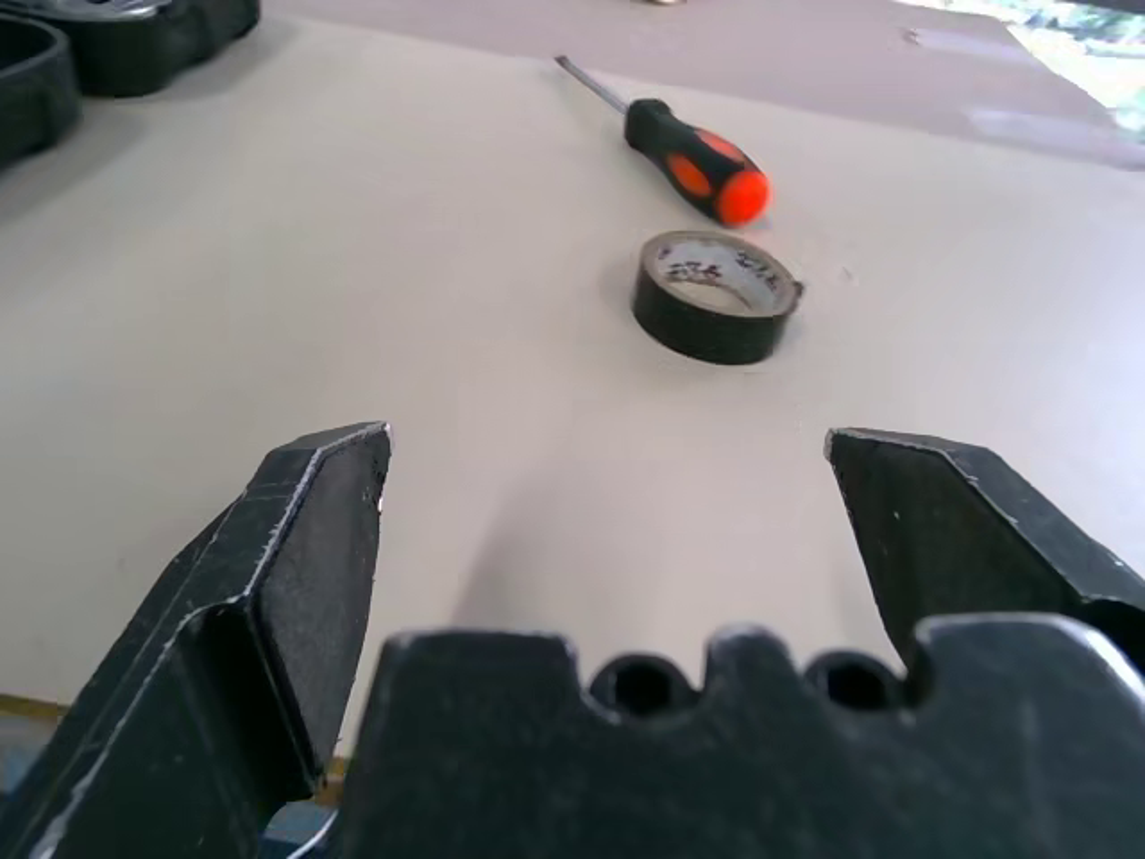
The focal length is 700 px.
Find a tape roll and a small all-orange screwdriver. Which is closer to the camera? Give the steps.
Tape roll: pixel (737, 314), depth: about 20.8 cm
Small all-orange screwdriver: pixel (705, 169), depth: about 28.4 cm
Compare the depths: 20.8 < 28.4
Closer: tape roll
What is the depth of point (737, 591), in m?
0.15
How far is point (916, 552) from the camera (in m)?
0.08
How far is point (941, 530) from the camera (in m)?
0.08
